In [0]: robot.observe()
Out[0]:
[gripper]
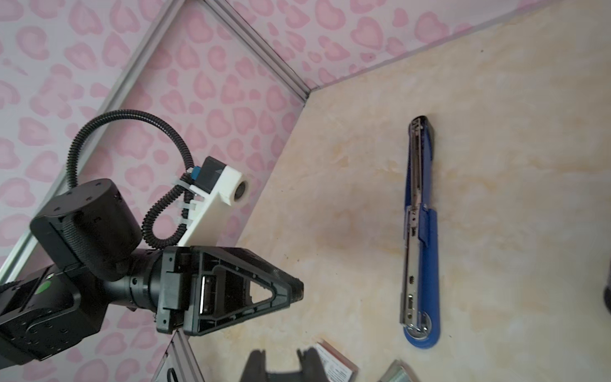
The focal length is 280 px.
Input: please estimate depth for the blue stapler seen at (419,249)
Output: Somewhere near 332 mm.
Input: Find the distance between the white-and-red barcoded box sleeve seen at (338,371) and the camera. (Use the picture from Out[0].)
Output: I'd estimate 337 mm.
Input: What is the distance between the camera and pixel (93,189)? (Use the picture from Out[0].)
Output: 235 mm, roughly.
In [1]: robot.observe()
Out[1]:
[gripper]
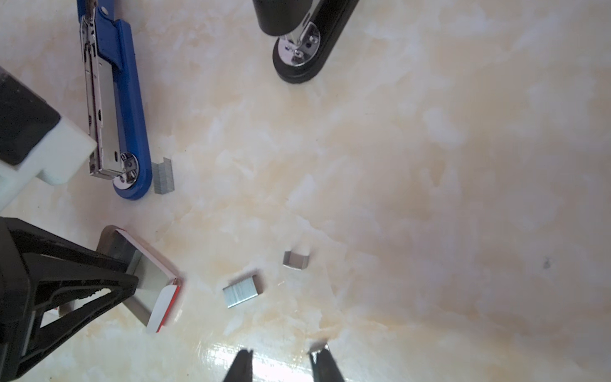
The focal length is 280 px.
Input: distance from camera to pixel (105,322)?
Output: 212 mm.
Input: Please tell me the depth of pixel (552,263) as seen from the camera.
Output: Pixel (552,263) sits about 145 mm away.
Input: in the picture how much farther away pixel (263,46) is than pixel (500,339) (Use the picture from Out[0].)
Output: Around 519 mm deeper.
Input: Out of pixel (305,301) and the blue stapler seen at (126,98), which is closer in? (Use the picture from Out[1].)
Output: Pixel (305,301) is nearer the lens.
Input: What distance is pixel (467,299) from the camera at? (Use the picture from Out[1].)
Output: About 152 mm from the camera.
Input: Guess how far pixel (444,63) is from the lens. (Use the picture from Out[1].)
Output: Looks like 172 mm.
